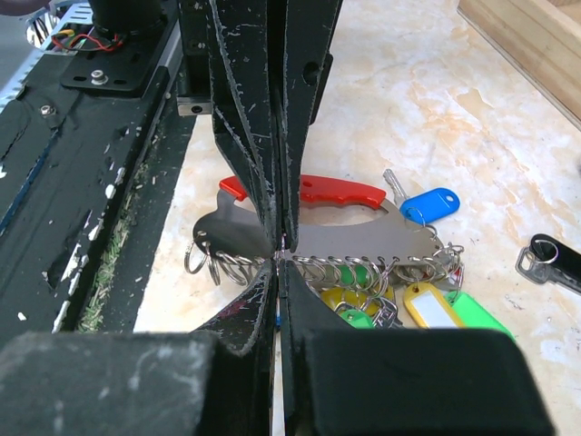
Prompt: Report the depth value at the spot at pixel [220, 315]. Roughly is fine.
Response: 4 inches

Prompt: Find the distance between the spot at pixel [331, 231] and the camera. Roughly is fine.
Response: 8 inches

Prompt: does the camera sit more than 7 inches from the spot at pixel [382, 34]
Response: yes

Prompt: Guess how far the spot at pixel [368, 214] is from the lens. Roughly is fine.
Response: 10 inches

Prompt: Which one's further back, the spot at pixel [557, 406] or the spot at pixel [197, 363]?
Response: the spot at pixel [557, 406]

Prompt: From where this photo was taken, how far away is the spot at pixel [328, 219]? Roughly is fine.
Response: 10 inches

